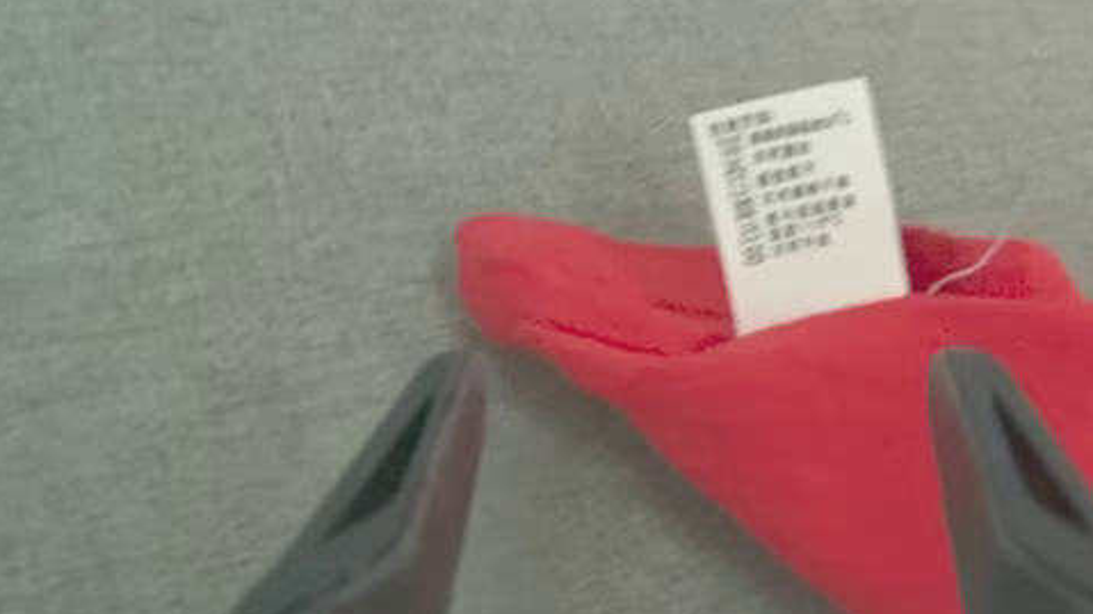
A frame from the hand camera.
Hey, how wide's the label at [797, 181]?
About 0.024 m.
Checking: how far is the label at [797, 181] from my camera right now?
About 0.148 m.
